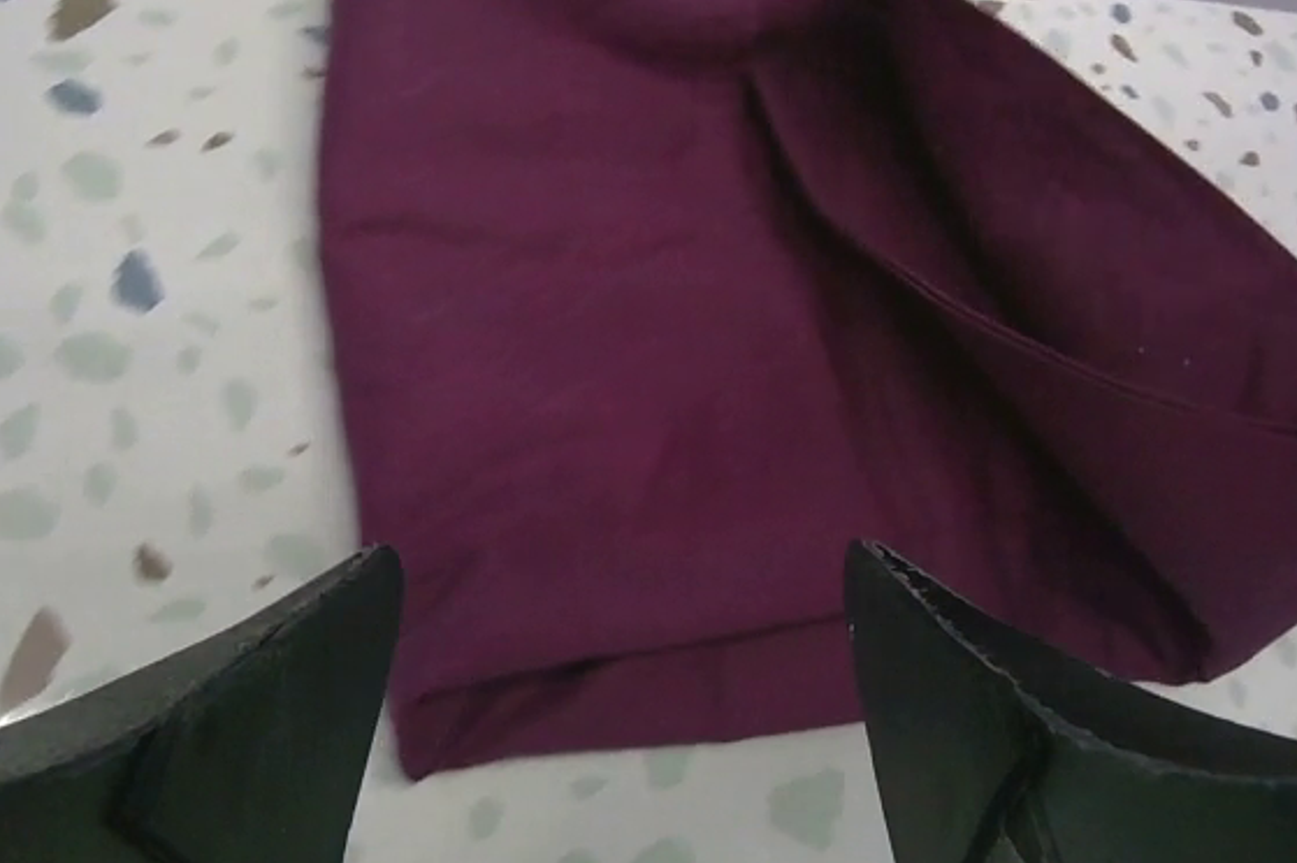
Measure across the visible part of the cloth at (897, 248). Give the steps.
Actual size ≈ 28.5 cm
Opposite edges: (329, 321), (1234, 205)
Size in pixels = √((1234 - 329)² + (321 - 205)²) = 912 px
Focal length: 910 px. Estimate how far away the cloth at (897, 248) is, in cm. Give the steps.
Distance = focal length · actual size / size in pixels = 910 · 28.5 / 912 = 28.4 cm
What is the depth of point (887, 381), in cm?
32.1
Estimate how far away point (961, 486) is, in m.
0.318
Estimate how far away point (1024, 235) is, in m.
0.306
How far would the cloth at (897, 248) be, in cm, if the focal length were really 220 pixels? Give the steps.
Distance = focal length · actual size / size in pixels = 220 · 28.5 / 912 = 6.9 cm
